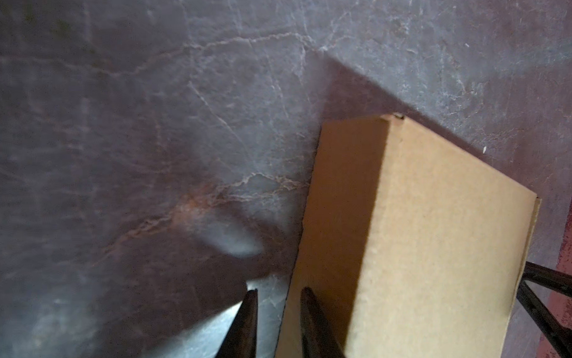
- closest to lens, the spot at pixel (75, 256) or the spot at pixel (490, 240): spot at pixel (75, 256)
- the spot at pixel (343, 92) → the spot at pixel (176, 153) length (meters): 0.090
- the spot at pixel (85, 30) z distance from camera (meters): 0.063
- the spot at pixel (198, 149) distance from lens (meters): 0.083
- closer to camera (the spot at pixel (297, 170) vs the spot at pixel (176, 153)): spot at pixel (176, 153)
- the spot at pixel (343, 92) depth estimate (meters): 0.117
